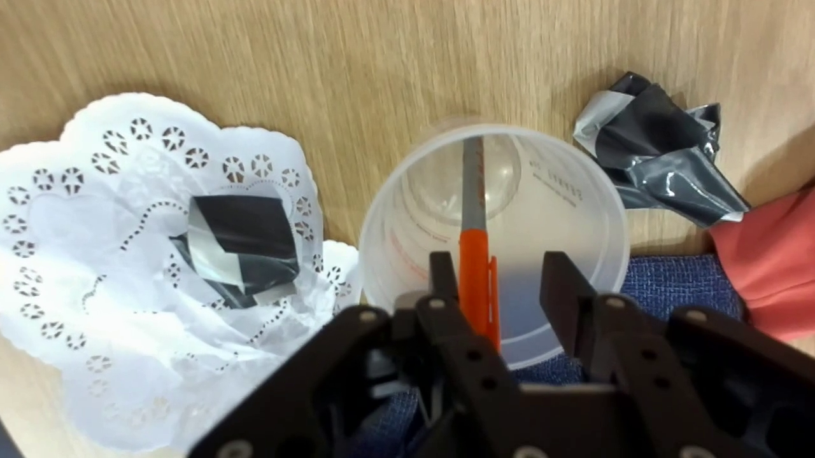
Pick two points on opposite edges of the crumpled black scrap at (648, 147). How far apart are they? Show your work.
Physical size ≈ 7.6 cm
Edges: (576, 121), (724, 175)
Size in pixels = √((724 − 576)² + (175 − 121)²) = 158 px
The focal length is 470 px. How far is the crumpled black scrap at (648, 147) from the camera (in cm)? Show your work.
Distance from the camera = focal length × physical size / size in pixels = 470 × 7.6 / 158 = 22.6 cm
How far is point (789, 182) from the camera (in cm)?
26.0
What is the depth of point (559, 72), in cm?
23.6
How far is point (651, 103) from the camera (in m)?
0.228
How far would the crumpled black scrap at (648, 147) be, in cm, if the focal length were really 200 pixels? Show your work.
Distance from the camera = focal length × physical size / size in pixels = 200 × 7.6 / 158 = 9.6 cm
